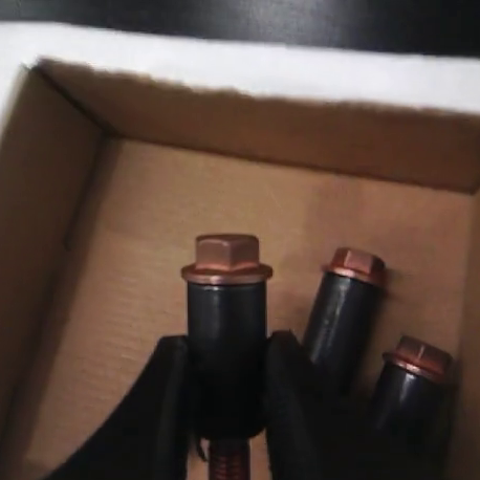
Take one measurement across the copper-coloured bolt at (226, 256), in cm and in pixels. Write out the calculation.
Physical span ~ 1.1 cm
Edges: (226, 234), (226, 284)
Apparent span = 284 - 234 = 50 px
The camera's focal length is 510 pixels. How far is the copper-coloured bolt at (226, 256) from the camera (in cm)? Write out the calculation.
Depth = focal length * physical span / apparent span = 510 * 1.1 / 50 = 11.2 cm
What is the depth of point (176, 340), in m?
0.119
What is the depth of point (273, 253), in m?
0.202
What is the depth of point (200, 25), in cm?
25.4
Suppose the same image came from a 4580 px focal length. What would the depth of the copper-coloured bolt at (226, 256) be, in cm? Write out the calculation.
Depth = focal length * physical span / apparent span = 4580 * 1.1 / 50 = 100.8 cm
